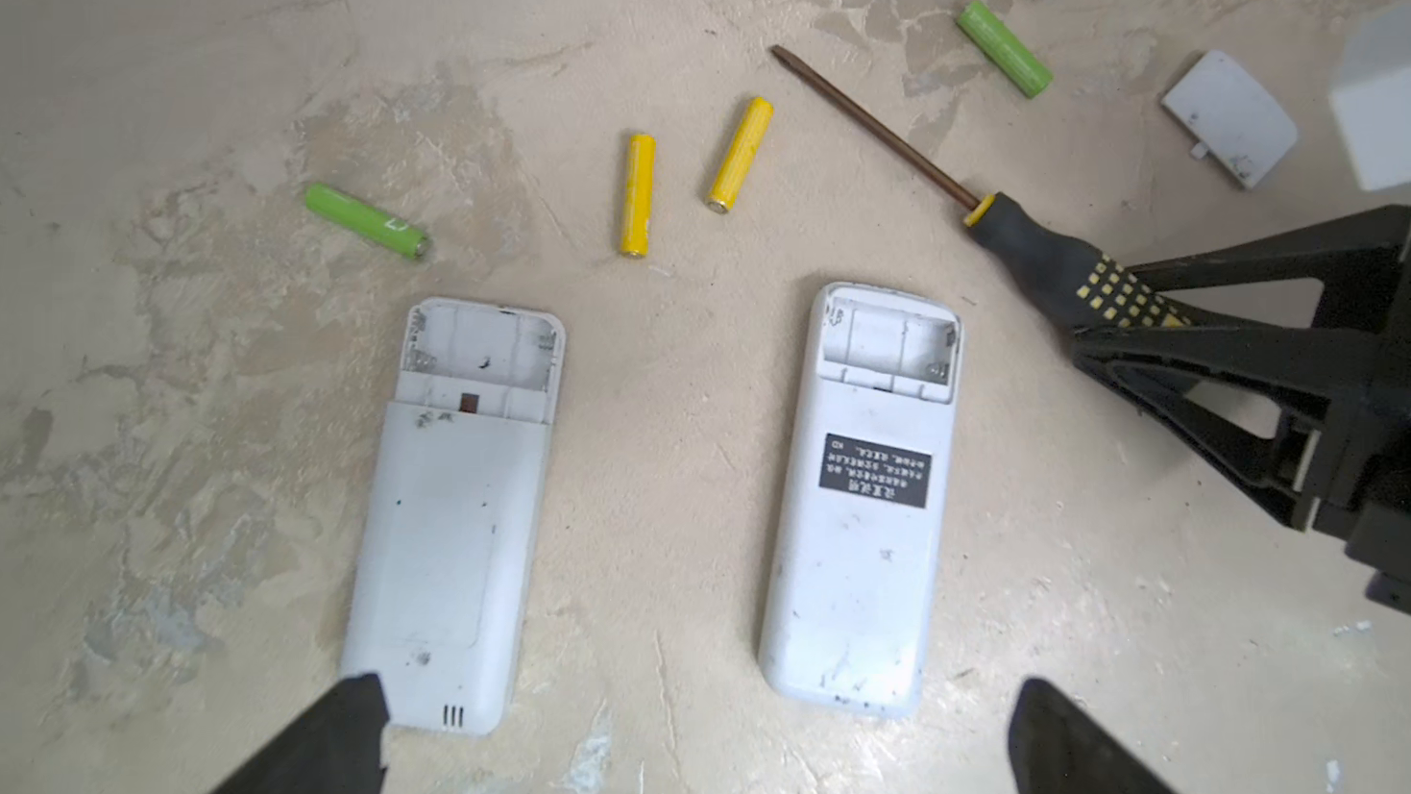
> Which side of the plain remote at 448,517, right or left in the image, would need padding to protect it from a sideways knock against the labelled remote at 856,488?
right
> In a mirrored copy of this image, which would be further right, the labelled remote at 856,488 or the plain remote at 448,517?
the plain remote
